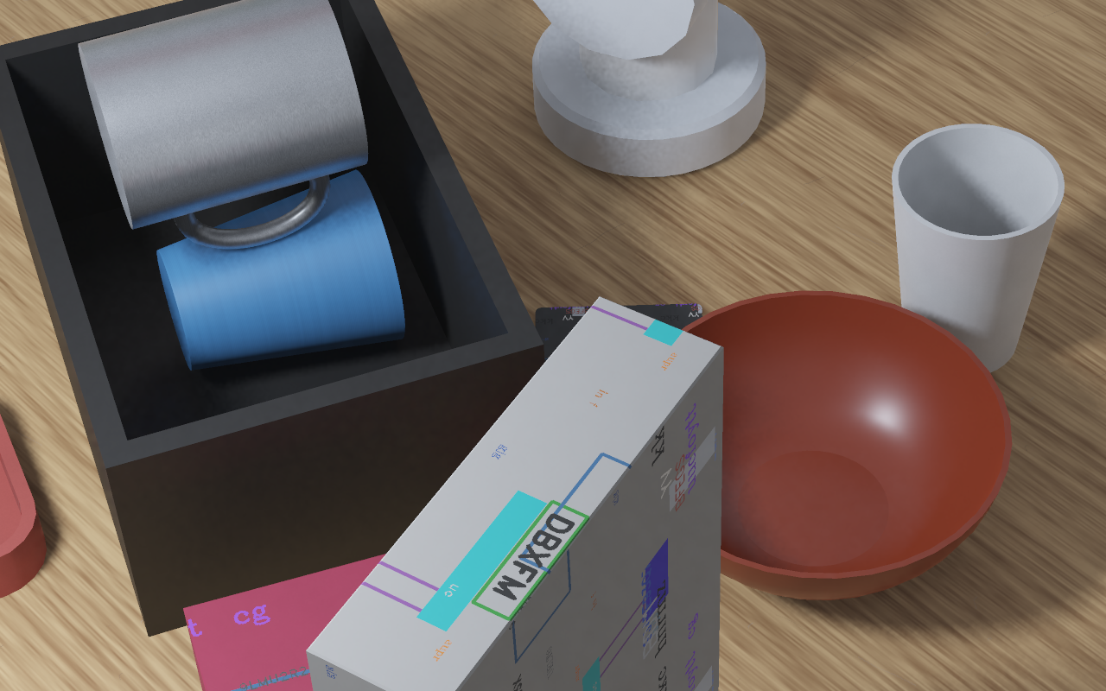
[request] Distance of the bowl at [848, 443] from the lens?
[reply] 124 cm.
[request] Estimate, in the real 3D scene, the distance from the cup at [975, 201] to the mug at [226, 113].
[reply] 38 cm.
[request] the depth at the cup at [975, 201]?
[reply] 127 cm.
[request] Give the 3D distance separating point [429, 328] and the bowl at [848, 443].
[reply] 23 cm.
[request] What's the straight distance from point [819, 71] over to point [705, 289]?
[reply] 19 cm.
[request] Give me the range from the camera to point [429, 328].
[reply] 131 cm.
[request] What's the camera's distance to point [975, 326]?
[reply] 124 cm.
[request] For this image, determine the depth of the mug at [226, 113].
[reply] 115 cm.
